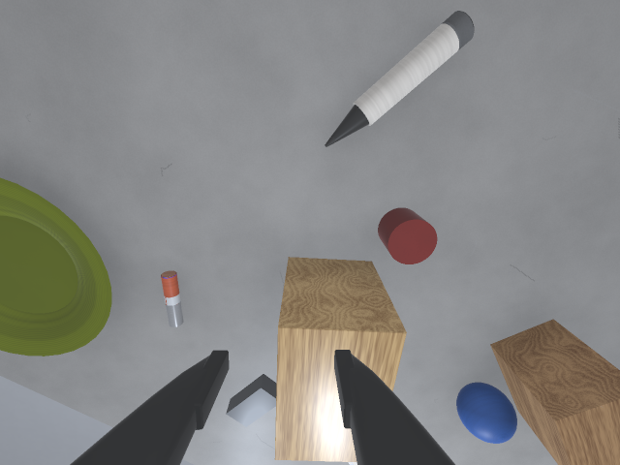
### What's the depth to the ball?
210 mm

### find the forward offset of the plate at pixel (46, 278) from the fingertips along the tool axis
86 mm

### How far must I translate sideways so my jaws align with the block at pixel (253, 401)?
35 mm to the left

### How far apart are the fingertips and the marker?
154 mm

